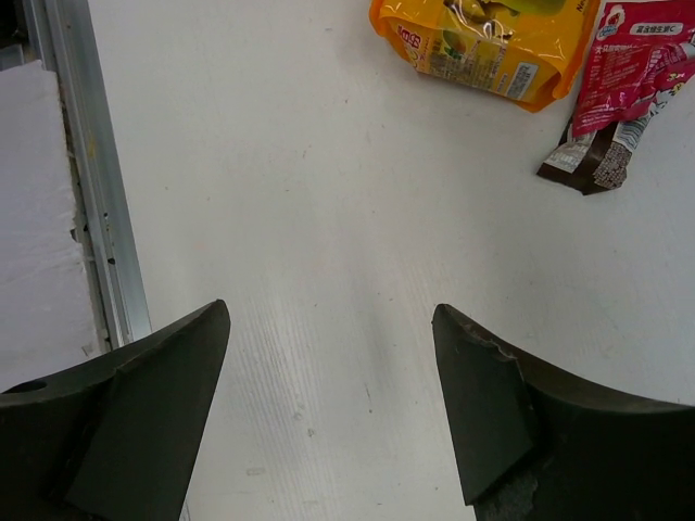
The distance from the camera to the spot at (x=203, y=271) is 344 millimetres.
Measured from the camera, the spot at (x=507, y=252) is 327 millimetres away.
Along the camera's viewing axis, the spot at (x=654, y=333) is 311 millimetres out.
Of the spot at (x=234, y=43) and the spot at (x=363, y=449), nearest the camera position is the spot at (x=363, y=449).
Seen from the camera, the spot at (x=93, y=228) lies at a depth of 361 millimetres.
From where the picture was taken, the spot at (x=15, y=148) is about 369 millimetres away.
